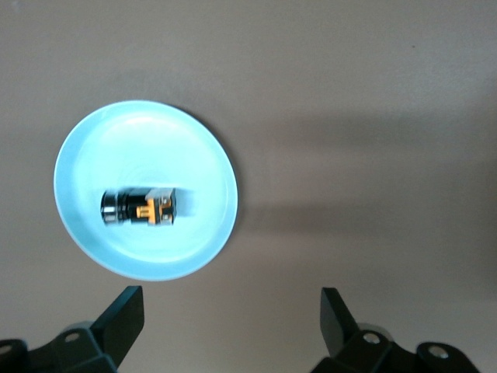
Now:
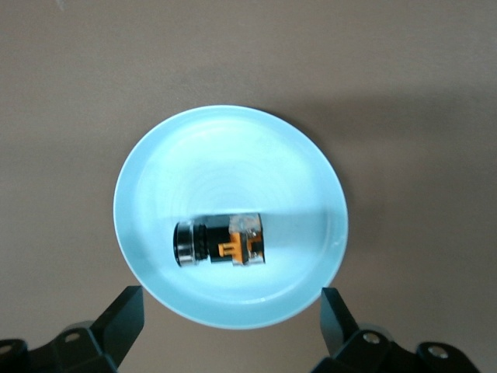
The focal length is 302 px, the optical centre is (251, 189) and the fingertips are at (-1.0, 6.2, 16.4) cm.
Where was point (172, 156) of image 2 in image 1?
[106, 138]
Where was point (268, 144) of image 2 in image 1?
[183, 134]
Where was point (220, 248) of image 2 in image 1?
[138, 210]
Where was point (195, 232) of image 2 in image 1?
[119, 198]
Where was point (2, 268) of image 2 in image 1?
out of view
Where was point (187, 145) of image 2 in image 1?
[118, 130]
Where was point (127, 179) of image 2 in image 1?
[67, 154]
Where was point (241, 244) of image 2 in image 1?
[154, 208]
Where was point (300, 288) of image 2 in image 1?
[202, 250]
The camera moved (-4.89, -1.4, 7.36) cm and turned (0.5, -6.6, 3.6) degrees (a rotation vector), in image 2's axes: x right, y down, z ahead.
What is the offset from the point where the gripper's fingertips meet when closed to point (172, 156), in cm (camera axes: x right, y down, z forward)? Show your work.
In image 1: (106, 138)
Lens distortion: small
With the camera's turn undone = (106, 138) rotated by (-0.5, 6.6, -3.6) degrees = (144, 151)
Disparity in x = 144 − 172 = -28 px
Pixels from centre = 144 − 251 = -107 px
Depth = (focal length × move right − pixels from centre × move ahead) ÷ disparity = (302 × (-4.89) − (-107) × 7.36) ÷ (-28) = (-1476.78 − (-787.52)) ÷ (-28) = -689.26 ÷ (-28) = 24.6 cm
Right of the camera = (x − centre x) × depth ÷ focal length = (172 − 251) × 24.6 ÷ 302 = -6.4 cm
Down from the camera = (y − centre y) × depth ÷ focal length = (156 − 189) × 24.6 ÷ 302 = -2.7 cm
Offset = (right, down, depth) − fingertips = (-6.4, -2.7, 24.6) − (-1.0, 6.2, 16.4) = (-5.4, -8.9, 8.2) cm
Between the fingers? no
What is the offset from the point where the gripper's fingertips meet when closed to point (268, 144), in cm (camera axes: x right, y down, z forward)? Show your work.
In image 1: (183, 134)
Lens distortion: small
With the camera's turn undone = (183, 134) rotated by (-0.5, 6.6, -3.6) degrees = (216, 141)
Disparity in x = 216 − 268 = -52 px
Pixels from centre = 216 − 251 = -35 px
Depth = (focal length × move right − pixels from centre × move ahead) ÷ disparity = (302 × (-4.89) − (-35) × 7.36) ÷ (-52) = (-1476.78 − (-257.6)) ÷ (-52) = -1219.18 ÷ (-52) = 23.4 cm
Right of the camera = (x − centre x) × depth ÷ focal length = (268 − 251) × 23.4 ÷ 302 = 1.3 cm
Down from the camera = (y − centre y) × depth ÷ focal length = (144 − 189) × 23.4 ÷ 302 = -3.5 cm
Offset = (right, down, depth) − fingertips = (1.3, -3.5, 23.4) − (-1.0, 6.2, 16.4) = (2.3, -9.7, 7.0) cm
Between the fingers? no
